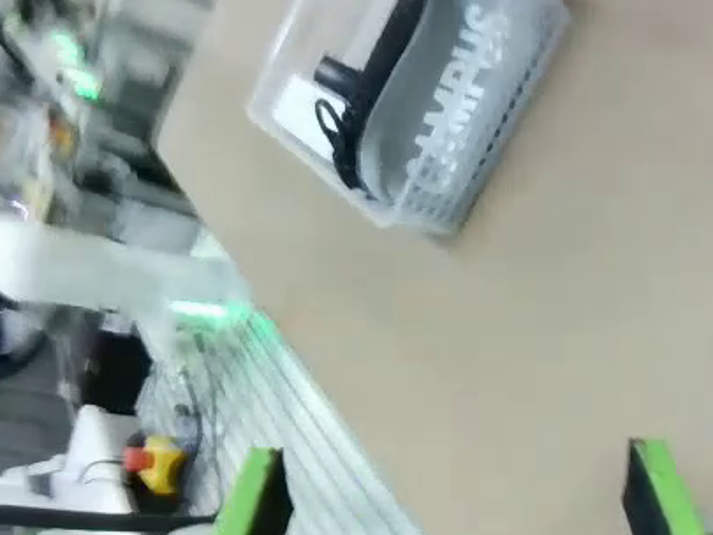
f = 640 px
Input: So is point (118, 338) further from the camera than 100 cm, would you say? Write 1 for yes and 0 for no.
Output: 1
Input: Distance of point (337, 23) from the lens? No need to be exact.
Output: 63 cm.
Input: distance from point (337, 23) to point (139, 470)? No need to be exact.
Output: 78 cm.
Input: Which object lies further away from the lens, point (139, 470) or point (488, 257)?
Output: Point (139, 470).
Input: Determine whether point (370, 476) or point (472, 97) is closer to the camera.
Output: Point (472, 97).
Input: Guess how far point (467, 55) is from the lens. No need to be exact.
Output: 46 cm.
